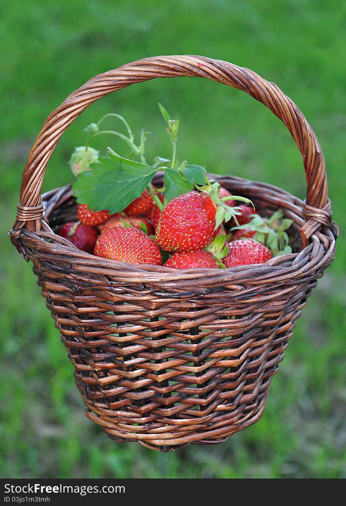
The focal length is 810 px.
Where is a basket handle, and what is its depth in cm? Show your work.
Pixel: (176, 70)
Edges: (39, 133), (310, 128)
Size in pixels = √((310 − 39)² + (133 − 128)²) = 271 px
Physical size ≈ 15.3 cm
Distance from the camera = focal length × physical size / size in pixels = 810 × 15.3 / 271 = 45.7 cm
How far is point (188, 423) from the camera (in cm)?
45.5
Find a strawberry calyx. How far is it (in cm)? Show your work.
Pixel: (270, 232)
Edges: (233, 227), (289, 241)
Size in pixels = √((289 − 233)² + (241 − 227)²) = 58 px
Physical size ≈ 3.7 cm
Distance from the camera = focal length × physical size / size in pixels = 810 × 3.7 / 58 = 51.7 cm
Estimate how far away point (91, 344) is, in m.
0.438
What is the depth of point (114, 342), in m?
0.431
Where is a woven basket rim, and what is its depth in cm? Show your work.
Pixel: (186, 274)
Edges: (24, 244), (333, 249)
Size in pixels = √((333 − 24)² + (249 − 244)²) = 309 px
Physical size ≈ 16.2 cm
Distance from the camera = focal length × physical size / size in pixels = 810 × 16.2 / 309 = 42.5 cm
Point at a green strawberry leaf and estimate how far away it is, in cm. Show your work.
Pixel: (112, 183)
Edges: (74, 194), (155, 170)
Size in pixels = √((155 − 74)² + (194 − 170)²) = 84 px
Physical size ≈ 5.0 cm
Distance from the camera = focal length × physical size / size in pixels = 810 × 5.0 / 84 = 48.2 cm
